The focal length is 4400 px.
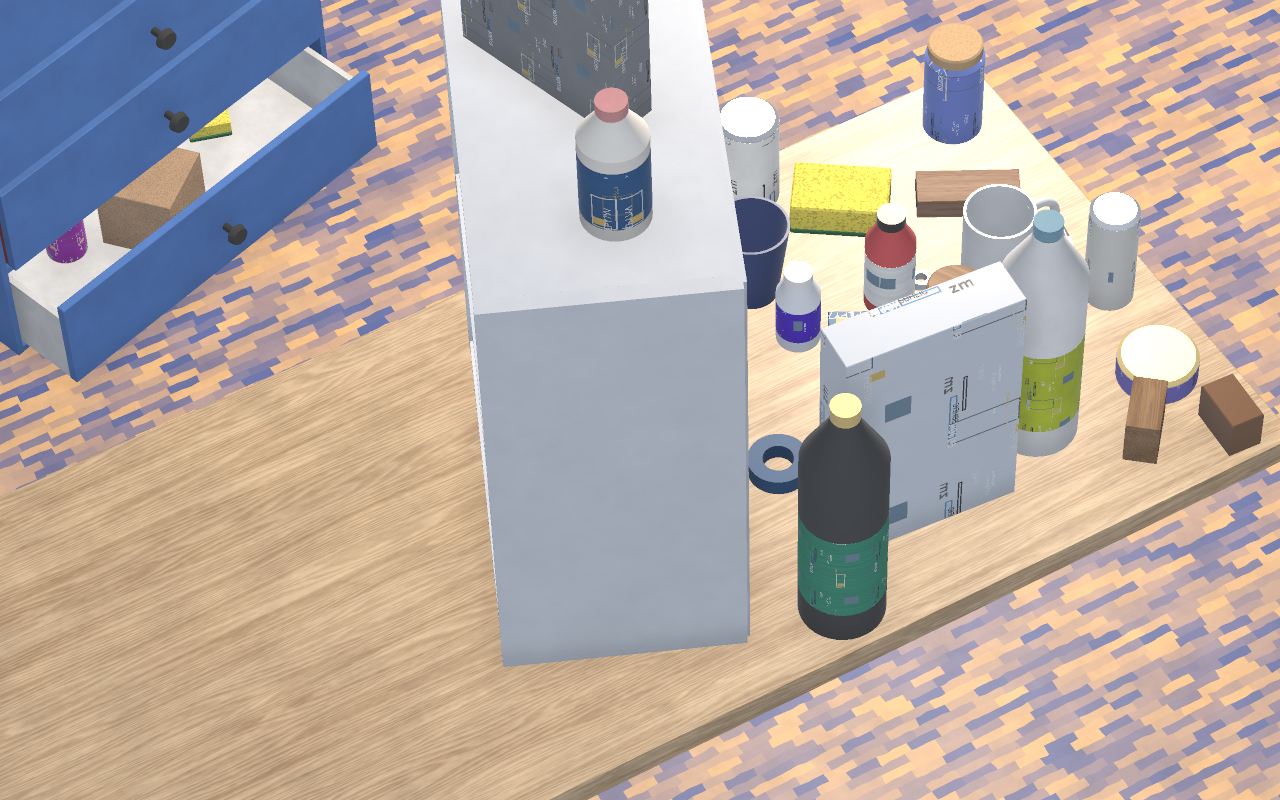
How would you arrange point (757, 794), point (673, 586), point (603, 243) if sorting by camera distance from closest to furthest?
point (603, 243) < point (673, 586) < point (757, 794)

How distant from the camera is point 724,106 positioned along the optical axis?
4.623 meters

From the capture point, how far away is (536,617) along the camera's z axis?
4264 millimetres

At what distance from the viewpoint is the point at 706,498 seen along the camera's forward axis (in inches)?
163.29

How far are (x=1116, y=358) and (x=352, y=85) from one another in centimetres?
144.3

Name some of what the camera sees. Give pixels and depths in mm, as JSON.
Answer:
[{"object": "bottle", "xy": [614, 169], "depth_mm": 3885}]

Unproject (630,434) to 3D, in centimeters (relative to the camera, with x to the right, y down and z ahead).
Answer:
(-0.9, 3.2, 406.2)

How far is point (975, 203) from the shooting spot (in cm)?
458.9

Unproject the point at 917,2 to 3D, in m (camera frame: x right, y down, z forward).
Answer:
(0.371, -0.532, 5.894)

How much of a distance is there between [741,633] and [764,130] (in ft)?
1.915

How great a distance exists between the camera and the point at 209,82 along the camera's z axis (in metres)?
5.522

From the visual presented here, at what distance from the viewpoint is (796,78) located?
19.063ft

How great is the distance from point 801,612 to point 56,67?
4.578 ft

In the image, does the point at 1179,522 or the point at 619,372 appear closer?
the point at 619,372

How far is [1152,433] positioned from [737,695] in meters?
0.509

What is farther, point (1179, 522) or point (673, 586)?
point (1179, 522)

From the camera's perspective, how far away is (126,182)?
549.9 cm

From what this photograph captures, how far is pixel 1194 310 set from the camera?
18.174 feet
